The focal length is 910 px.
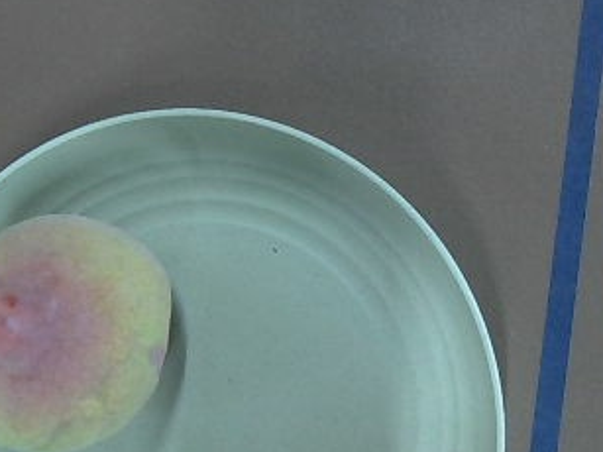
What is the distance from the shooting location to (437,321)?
1.077 feet

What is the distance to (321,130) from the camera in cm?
35.1

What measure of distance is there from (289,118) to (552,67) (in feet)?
0.336

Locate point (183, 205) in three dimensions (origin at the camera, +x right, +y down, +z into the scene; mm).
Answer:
(-45, -8, 353)

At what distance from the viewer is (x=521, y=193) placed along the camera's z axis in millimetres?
337

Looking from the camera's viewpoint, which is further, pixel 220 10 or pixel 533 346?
pixel 220 10

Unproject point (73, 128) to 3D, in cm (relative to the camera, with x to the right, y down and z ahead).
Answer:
(-9.0, -3.9, 37.1)

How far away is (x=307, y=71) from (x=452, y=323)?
0.368 feet

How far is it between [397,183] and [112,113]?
0.383 feet

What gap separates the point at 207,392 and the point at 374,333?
0.069 meters

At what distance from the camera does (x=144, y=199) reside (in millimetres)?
354

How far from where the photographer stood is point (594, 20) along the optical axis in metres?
0.334

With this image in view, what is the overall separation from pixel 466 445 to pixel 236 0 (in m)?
0.191

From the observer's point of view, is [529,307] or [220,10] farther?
[220,10]

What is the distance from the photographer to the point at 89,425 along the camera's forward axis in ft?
1.077

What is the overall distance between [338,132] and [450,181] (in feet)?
0.155

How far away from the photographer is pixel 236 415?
0.350 meters

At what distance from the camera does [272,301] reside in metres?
0.348

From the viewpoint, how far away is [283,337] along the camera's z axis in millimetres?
347

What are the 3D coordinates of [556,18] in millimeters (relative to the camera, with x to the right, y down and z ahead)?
(96, -78, 336)

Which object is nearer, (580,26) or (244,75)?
(580,26)
